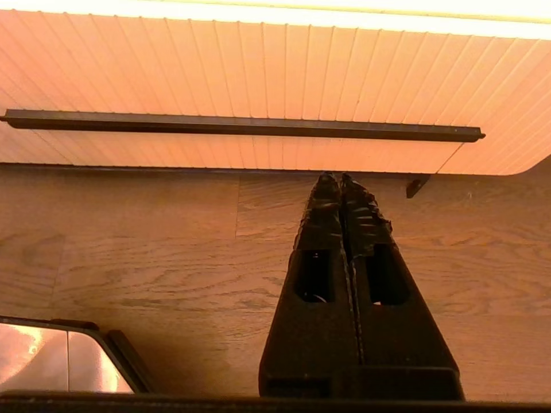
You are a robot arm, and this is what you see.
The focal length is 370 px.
Estimate, in the real 3D scene, the distance from the point at (540, 348) to the point at (409, 215). Round it.
33 centimeters
Estimate, in the real 3D scene, the distance from the point at (193, 217) to the point at (86, 225). Round it.
20 centimeters
Estimate, in the real 3D scene, the distance from the point at (443, 24) to the point at (485, 194). Round it.
50 centimeters
